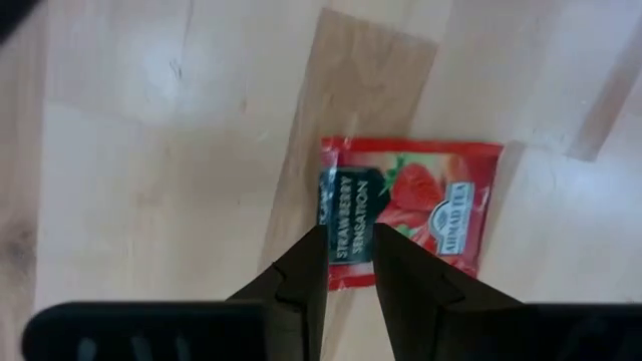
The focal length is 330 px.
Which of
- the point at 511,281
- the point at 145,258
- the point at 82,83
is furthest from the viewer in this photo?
the point at 511,281

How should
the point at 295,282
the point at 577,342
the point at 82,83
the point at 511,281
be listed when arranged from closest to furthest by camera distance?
the point at 577,342
the point at 295,282
the point at 82,83
the point at 511,281

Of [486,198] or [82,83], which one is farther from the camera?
[486,198]

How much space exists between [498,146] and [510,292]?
0.253ft

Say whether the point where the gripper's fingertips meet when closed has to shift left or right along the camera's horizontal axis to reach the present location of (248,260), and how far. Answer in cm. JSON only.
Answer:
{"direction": "left", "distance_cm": 4.2}

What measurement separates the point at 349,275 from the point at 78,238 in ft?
0.370

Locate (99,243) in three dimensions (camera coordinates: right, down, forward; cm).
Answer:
(-9.1, 2.4, 13.1)

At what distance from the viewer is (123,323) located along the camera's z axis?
35 mm

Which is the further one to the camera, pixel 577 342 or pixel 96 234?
pixel 96 234

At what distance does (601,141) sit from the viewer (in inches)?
5.59

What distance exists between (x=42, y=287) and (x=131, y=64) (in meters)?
0.101

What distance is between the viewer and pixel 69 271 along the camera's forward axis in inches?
5.26

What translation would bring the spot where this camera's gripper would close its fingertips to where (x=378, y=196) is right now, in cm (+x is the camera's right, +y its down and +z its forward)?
(1.3, -1.4, 2.5)

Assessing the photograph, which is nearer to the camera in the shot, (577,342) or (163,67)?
(577,342)

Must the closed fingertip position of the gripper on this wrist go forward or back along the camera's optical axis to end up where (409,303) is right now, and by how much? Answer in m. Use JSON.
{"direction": "back", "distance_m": 0.038}

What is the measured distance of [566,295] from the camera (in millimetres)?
166

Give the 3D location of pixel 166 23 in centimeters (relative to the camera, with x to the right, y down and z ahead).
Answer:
(-5.4, -5.5, 11.1)

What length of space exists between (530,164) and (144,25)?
0.162 meters

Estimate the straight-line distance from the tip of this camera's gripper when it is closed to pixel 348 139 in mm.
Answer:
41

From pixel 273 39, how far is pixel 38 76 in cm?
8.2

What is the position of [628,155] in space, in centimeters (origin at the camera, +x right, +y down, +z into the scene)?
(13.8, -1.3, 14.5)

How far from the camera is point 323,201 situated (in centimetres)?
13.3

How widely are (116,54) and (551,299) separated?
22.3cm

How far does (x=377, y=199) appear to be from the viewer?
0.135m

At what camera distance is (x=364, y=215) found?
0.136m

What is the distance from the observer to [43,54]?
4.32 inches

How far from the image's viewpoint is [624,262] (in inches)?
6.43
